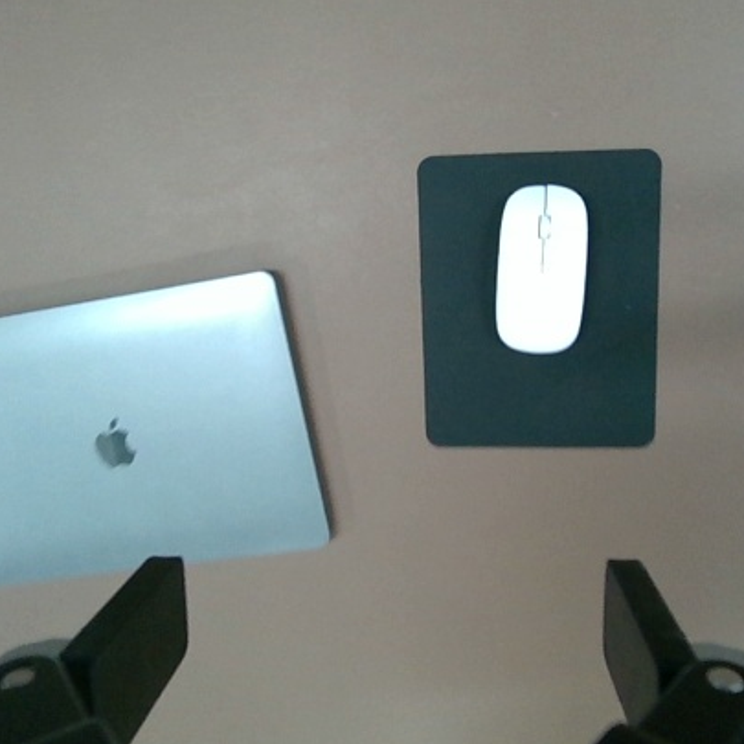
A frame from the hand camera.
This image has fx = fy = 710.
| the silver laptop at x=122, y=430 camera range | 534mm |
| L/R of the silver laptop at x=122, y=430 w.r.t. gripper | left |
